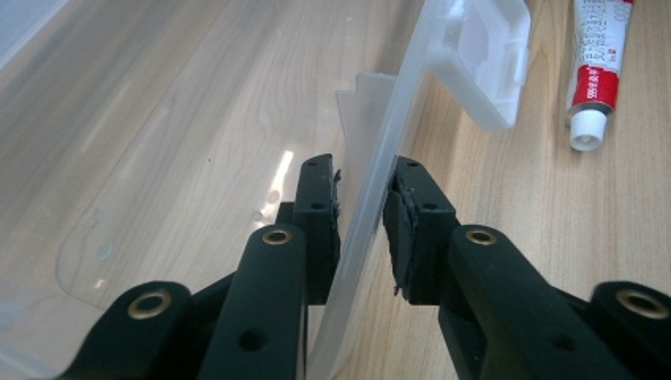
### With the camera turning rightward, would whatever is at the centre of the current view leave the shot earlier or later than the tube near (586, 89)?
earlier

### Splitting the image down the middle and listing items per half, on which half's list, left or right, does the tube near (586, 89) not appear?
left

